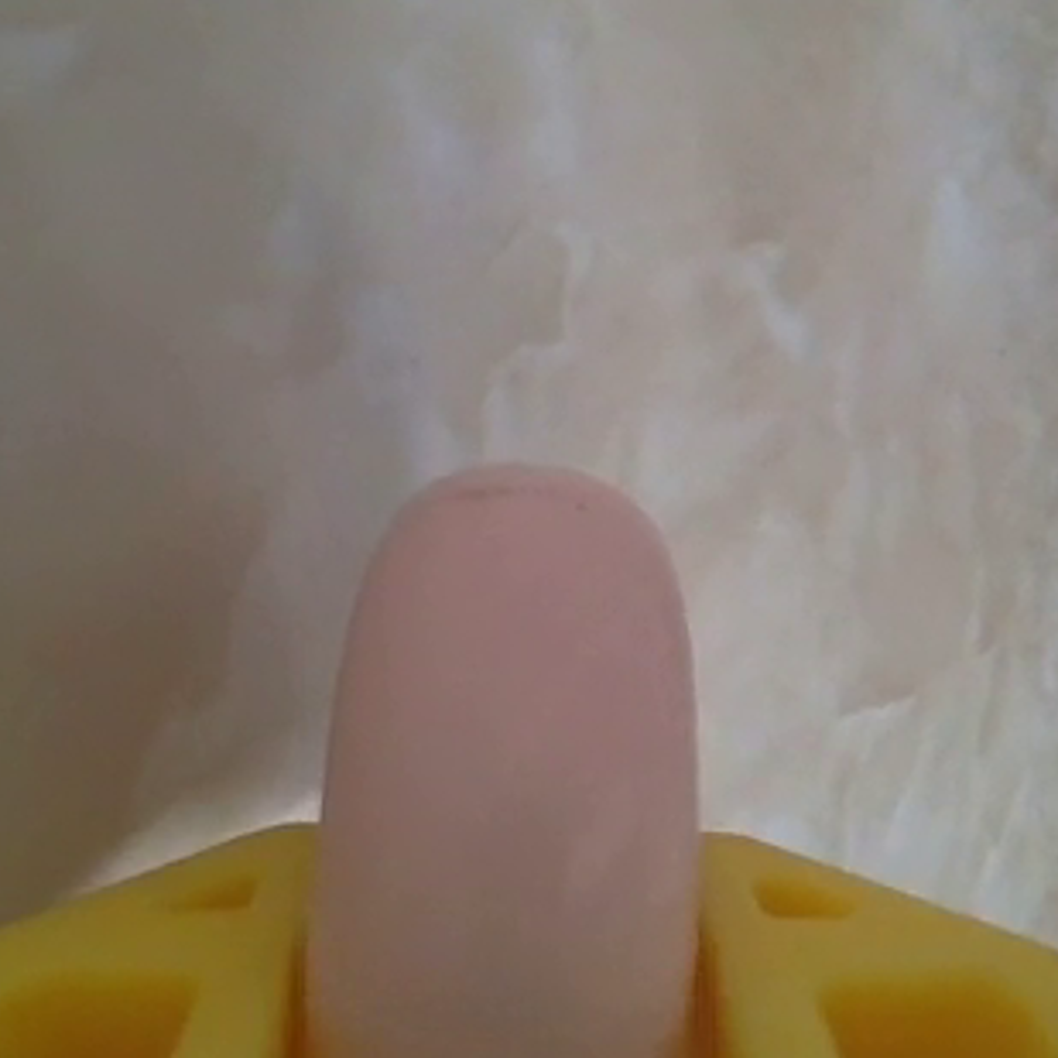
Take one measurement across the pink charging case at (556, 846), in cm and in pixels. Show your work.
Real span ≈ 2.1 cm
Edges: (319, 835), (699, 853)
Apparent span = sqrt((699 - 319)^2 + (853 - 835)^2) = 380 px
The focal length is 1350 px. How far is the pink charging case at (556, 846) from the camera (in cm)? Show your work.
Depth = focal length * real span / apparent span = 1350 * 2.1 / 380 = 7.5 cm
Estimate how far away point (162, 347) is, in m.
0.102
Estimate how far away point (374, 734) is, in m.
0.072
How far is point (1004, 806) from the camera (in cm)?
22.2
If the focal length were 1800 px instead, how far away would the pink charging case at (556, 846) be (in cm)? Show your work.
Depth = focal length * real span / apparent span = 1800 * 2.1 / 380 = 9.9 cm
